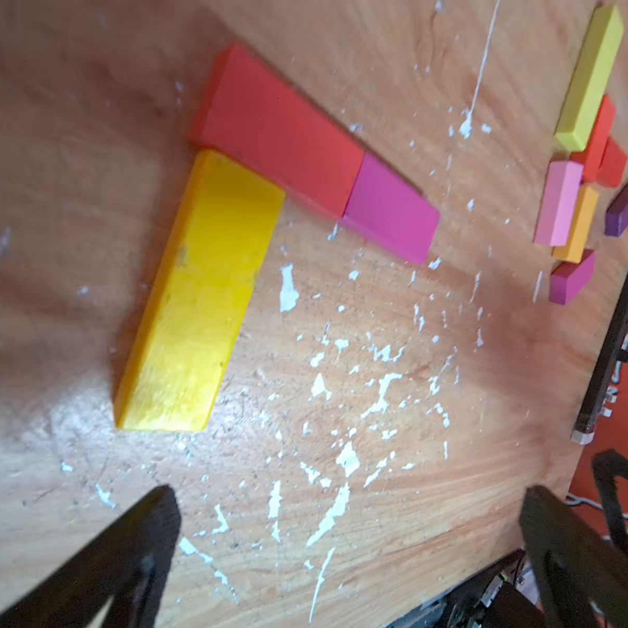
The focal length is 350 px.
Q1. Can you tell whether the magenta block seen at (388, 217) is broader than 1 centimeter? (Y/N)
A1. Y

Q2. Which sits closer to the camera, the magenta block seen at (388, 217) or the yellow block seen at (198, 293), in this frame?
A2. the yellow block

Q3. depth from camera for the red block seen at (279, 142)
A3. about 12.3 centimeters

